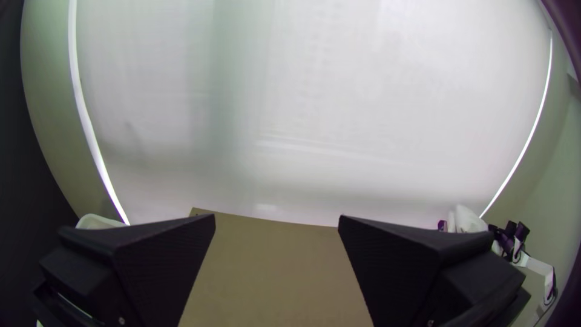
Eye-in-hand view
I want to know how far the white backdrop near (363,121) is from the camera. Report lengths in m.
0.472 metres.
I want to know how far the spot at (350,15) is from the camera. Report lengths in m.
0.324 metres.
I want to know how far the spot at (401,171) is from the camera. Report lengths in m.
0.559 metres.
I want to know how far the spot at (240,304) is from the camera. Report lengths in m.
0.415 metres.
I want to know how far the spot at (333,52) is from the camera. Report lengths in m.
0.380 metres.
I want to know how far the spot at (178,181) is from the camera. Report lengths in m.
0.608 metres.
